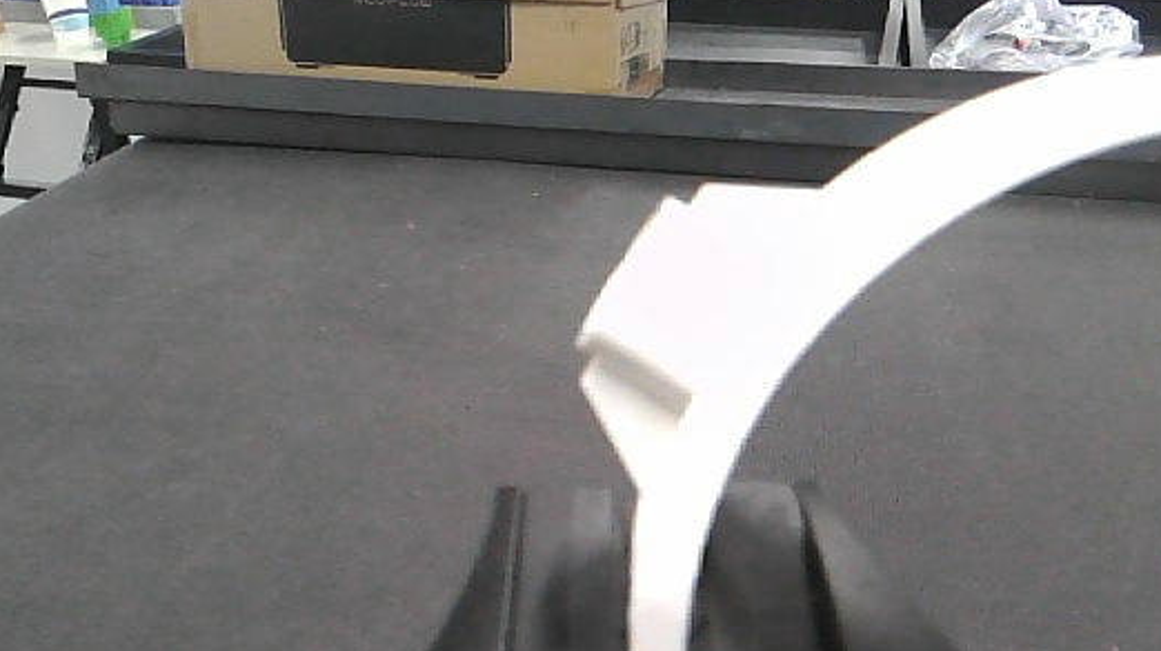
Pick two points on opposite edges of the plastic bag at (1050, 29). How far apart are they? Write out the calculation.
True span ≈ 26.4 cm
Edge pixels: (953, 29), (1137, 29)
Apparent span = 1137 - 953 = 184 px
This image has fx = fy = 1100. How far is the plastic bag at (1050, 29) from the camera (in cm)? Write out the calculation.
Depth = focal length × true span / apparent span = 1100 × 26.4 / 184 = 157.8 cm
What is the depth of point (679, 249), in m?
0.114
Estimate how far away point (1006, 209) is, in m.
0.980
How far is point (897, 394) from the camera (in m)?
0.724
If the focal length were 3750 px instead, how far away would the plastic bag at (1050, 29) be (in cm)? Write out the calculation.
Depth = focal length × true span / apparent span = 3750 × 26.4 / 184 = 538.0 cm
